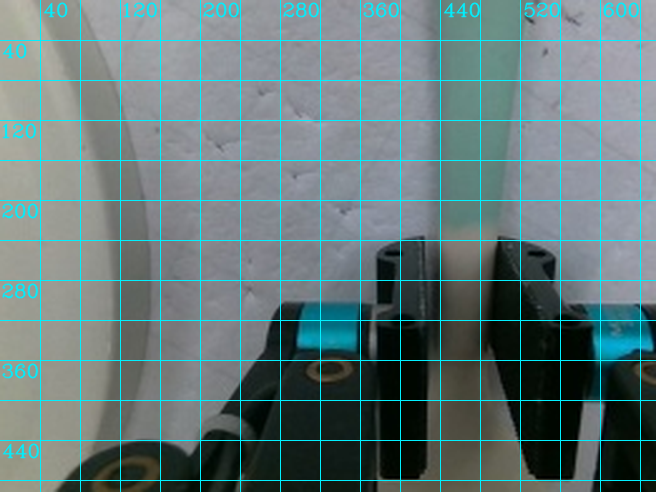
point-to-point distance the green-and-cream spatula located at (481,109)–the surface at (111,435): 10 centimetres
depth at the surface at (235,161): 10 centimetres
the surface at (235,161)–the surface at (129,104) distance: 2 centimetres
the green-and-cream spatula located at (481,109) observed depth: 9 centimetres
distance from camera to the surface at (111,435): 12 centimetres
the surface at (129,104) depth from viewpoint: 11 centimetres
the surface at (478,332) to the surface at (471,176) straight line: 3 centimetres
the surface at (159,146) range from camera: 11 centimetres
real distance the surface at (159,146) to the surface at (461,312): 6 centimetres
